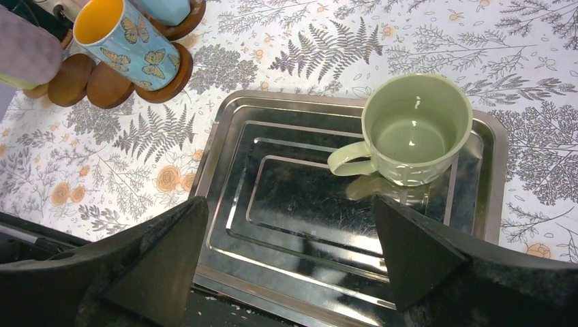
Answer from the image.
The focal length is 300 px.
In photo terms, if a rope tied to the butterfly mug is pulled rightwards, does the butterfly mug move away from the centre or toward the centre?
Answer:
toward the centre
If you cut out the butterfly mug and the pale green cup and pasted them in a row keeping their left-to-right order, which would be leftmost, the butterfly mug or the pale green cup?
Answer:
the butterfly mug
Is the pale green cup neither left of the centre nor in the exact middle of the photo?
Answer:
yes
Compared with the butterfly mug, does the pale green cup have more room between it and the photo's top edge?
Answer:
yes
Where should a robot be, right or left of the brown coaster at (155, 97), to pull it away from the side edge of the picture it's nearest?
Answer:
right
